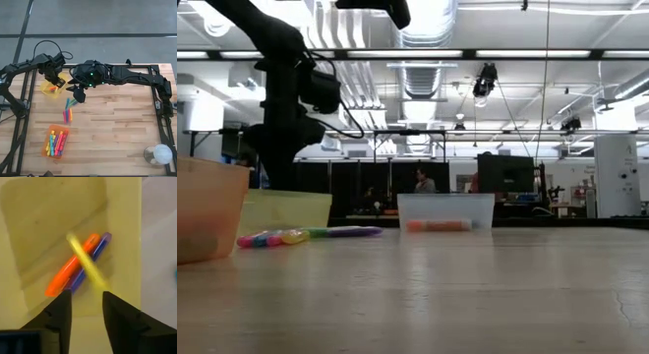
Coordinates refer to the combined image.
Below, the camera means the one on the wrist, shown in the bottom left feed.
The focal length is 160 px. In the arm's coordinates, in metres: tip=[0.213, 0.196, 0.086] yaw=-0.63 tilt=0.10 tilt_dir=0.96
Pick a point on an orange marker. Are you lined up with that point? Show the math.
Orange marker: at (72, 267)
Going straight down, the gripper lands at: (83, 270)
Offset right in the image ≈ -0.012 m
Offset up in the image ≈ 0.003 m
Image right, in the arm's axes = (cos(yaw), sin(yaw)) = (cos(-0.63), sin(-0.63)) = (0.808, -0.589)
Image up, in the arm's axes = (-sin(yaw), cos(yaw)) = (0.589, 0.808)
Move = offset right * image right + offset up * image up = -0.012 * (0.808, -0.589) + 0.003 * (0.589, 0.808) = (-0.008, 0.009) m
Target = tip + move = (0.213, 0.196) + (-0.008, 0.009) = (0.205, 0.205) m
Distance to move = sqrt((-0.008)^2 + 0.009^2) = 0.012 m
Lined up (within 0.02 m)? 0.012 < 0.02, so yes
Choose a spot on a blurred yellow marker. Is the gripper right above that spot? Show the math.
Blurred yellow marker: at (87, 263)
Going straight down, the gripper lands at: (83, 270)
Offset right in the image ≈ 0.004 m
Offset up in the image ≈ 0.010 m
Image right, in the arm's axes = (cos(yaw), sin(yaw)) = (cos(-0.63), sin(-0.63)) = (0.808, -0.589)
Image up, in the arm's axes = (-sin(yaw), cos(yaw)) = (0.589, 0.808)
Move = offset right * image right + offset up * image up = 0.004 * (0.808, -0.589) + 0.010 * (0.589, 0.808) = (0.009, 0.006) m
Target = tip + move = (0.213, 0.196) + (0.009, 0.006) = (0.222, 0.202) m
Distance to move = sqrt(0.009^2 + 0.006^2) = 0.011 m
Lined up (within 0.02 m)? 0.011 < 0.02, so yes
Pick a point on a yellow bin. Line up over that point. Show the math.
Yellow bin: at (37, 237)
Going straight down, the gripper lands at: (83, 270)
Offset right in the image ≈ -0.049 m
Offset up in the image ≈ 0.036 m
Image right, in the arm's axes = (cos(yaw), sin(yaw)) = (cos(-0.63), sin(-0.63)) = (0.808, -0.589)
Image up, in the arm's axes = (-sin(yaw), cos(yaw)) = (0.589, 0.808)
Move = offset right * image right + offset up * image up = -0.049 * (0.808, -0.589) + 0.036 * (0.589, 0.808) = (-0.018, 0.058) m
Target = tip + move = (0.213, 0.196) + (-0.018, 0.058) = (0.195, 0.254) m
Distance to move = sqrt((-0.018)^2 + 0.058^2) = 0.061 m
Lined up already (within 0.02 m)? 0.061 >= 0.02, so no
